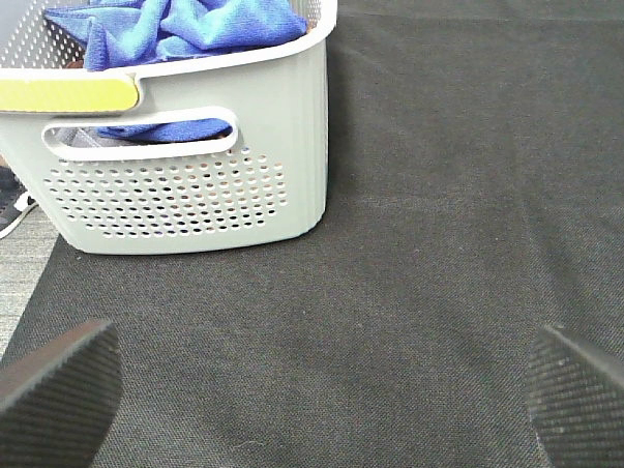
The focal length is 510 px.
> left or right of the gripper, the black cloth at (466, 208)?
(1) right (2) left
1
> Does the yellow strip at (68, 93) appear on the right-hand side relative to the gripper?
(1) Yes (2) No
2
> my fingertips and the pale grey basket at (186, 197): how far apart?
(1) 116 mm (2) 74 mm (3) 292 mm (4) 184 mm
3
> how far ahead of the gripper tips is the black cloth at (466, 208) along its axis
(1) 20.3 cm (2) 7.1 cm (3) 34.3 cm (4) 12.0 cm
3
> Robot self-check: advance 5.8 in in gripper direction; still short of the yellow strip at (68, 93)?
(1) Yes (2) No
1
